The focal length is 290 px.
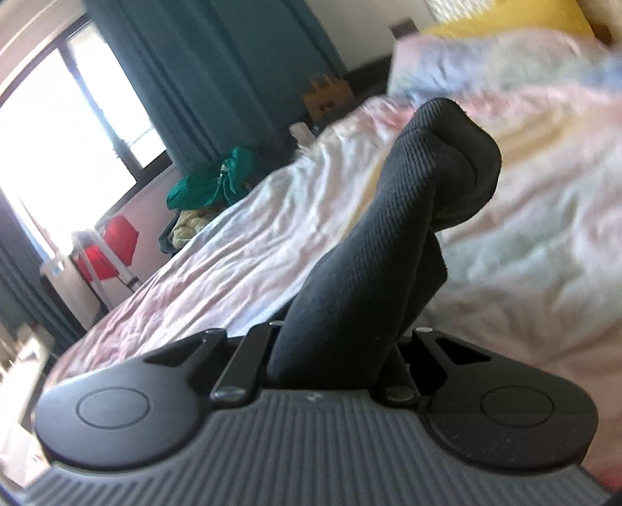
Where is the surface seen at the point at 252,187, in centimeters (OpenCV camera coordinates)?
(-31.4, -28.2, 138.2)

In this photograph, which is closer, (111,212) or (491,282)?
(491,282)

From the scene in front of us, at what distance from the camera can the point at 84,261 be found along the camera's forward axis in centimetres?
104.1

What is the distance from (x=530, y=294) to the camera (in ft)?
0.577

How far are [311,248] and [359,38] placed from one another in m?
1.748

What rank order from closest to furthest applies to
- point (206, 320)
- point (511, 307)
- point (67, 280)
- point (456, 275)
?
point (511, 307)
point (456, 275)
point (206, 320)
point (67, 280)

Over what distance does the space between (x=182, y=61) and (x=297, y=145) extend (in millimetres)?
986

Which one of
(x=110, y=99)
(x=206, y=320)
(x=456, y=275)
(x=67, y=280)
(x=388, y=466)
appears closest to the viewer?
(x=388, y=466)

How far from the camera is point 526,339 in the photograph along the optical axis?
0.505 ft

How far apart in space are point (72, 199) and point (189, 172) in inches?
39.07

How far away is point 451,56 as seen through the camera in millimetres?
616

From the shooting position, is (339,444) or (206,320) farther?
(206,320)

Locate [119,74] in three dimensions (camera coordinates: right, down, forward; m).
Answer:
(-1.369, -1.188, 1.419)

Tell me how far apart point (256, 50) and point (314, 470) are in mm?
2049

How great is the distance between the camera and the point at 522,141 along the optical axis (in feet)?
1.029

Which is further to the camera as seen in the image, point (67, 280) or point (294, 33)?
point (294, 33)

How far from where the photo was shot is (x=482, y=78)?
527mm

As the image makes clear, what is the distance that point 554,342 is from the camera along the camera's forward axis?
0.138 meters

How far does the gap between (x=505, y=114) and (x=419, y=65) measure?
1.536 feet

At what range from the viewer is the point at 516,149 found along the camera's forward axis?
0.308 meters

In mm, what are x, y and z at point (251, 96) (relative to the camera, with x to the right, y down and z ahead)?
(-408, -932, 1627)

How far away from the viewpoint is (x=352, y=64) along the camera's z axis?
1.772 meters

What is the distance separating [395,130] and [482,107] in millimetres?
209
